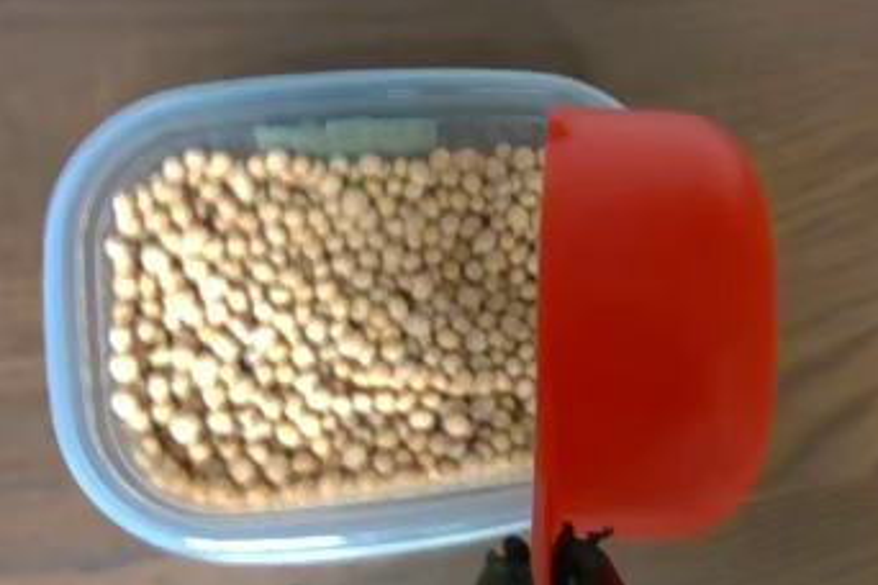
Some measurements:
Operator: From this vantage point, how far off is the scoop? [centimeters] Use a full sentence.
Robot: Along the camera's viewing axis, the scoop is 9.5 cm out.
Operator: how long is the thing, the scoop
[centimeters] Use a full sentence.
Robot: Physically, the scoop is about 5.3 cm in length.
Operator: How far should the jaws open to grab the scoop? [centimeters] Use a full sentence.
Robot: The scoop is approximately 2.8 cm in width.
